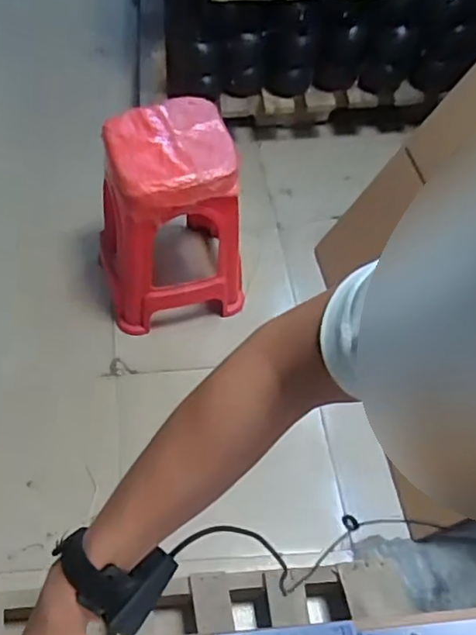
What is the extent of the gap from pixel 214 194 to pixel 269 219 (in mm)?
525

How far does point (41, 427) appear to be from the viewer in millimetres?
1287

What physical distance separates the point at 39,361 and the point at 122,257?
0.331 metres

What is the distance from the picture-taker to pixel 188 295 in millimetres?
1473

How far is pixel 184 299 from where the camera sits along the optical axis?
58.14 inches

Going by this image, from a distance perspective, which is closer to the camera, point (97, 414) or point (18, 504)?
point (18, 504)

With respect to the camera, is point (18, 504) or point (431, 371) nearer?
point (431, 371)

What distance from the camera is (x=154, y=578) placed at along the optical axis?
1.297 ft

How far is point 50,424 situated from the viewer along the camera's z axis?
1295 millimetres

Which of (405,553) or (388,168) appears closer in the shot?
(405,553)

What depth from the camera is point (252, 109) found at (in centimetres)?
189.8

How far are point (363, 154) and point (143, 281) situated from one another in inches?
34.09

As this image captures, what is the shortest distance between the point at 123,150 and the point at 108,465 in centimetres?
68.3

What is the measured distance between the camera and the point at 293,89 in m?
1.880

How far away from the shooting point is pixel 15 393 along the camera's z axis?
4.278 feet

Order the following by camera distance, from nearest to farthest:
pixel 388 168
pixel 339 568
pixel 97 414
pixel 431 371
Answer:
pixel 431 371 < pixel 339 568 < pixel 97 414 < pixel 388 168

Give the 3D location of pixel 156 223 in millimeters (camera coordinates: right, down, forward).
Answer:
(-180, -188, 1287)

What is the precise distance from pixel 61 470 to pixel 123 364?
0.311 m

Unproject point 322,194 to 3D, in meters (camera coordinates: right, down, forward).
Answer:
(0.226, -0.334, 1.871)

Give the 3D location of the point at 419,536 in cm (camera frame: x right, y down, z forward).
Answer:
(37.2, 46.4, 123.0)

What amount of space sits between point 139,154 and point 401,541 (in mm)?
961

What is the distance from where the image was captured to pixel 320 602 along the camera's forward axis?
3.729 ft

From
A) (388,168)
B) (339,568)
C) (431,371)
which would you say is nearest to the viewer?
(431,371)
